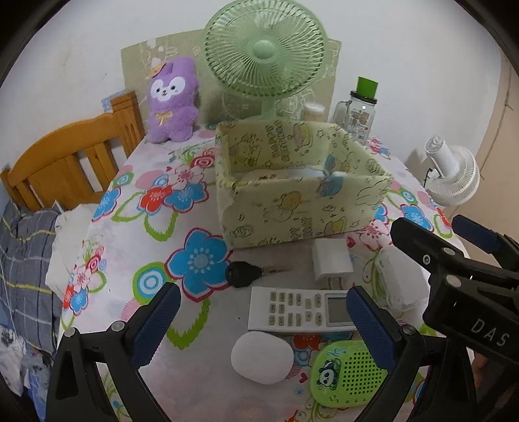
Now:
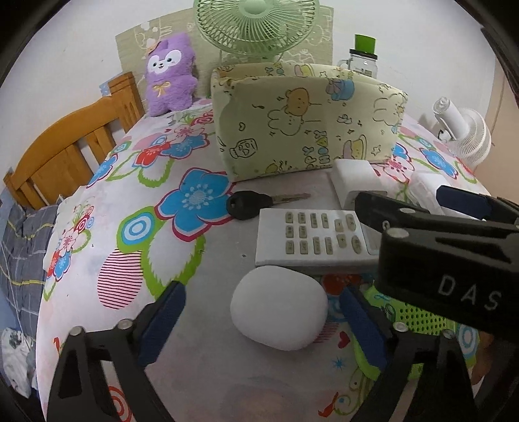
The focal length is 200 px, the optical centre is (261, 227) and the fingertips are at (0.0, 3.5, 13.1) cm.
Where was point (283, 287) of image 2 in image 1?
[265, 346]
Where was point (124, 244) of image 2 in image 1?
[140, 296]
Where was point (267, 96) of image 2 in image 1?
[265, 198]
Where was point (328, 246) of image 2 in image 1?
[298, 320]
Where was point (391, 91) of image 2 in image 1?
[377, 179]
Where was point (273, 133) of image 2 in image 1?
[267, 221]
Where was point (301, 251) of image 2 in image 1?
[279, 323]
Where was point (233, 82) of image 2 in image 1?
[237, 188]
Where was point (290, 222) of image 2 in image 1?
[273, 300]
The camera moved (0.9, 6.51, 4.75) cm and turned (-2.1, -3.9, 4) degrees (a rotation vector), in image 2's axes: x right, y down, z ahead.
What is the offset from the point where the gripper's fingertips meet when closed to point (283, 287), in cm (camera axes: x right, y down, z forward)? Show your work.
Match in image 1: (265, 346)
Lens distortion: too large to triangulate
Estimated depth: about 11.0 cm
Right of the camera: about 1.2 cm
Down from the camera: about 3.5 cm
Offset = (right, down, depth) - fingertips = (1.2, 3.5, 11.0) - (0.0, 3.5, 13.1) = (1.2, 0.0, -2.1) cm
If I closed now, would that point be between the fingertips? yes
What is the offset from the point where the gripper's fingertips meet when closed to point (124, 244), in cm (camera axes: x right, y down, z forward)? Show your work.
Match in image 1: (140, 296)
Lens distortion: too large to triangulate
Estimated depth: about 15.6 cm
Right of the camera: about -13.0 cm
Down from the camera: about 1.7 cm
Offset = (right, down, depth) - fingertips = (-13.0, 1.7, 15.6) - (0.0, 3.5, 13.1) = (-13.0, -1.8, 2.5) cm
If I closed now, would that point be between the fingertips? no
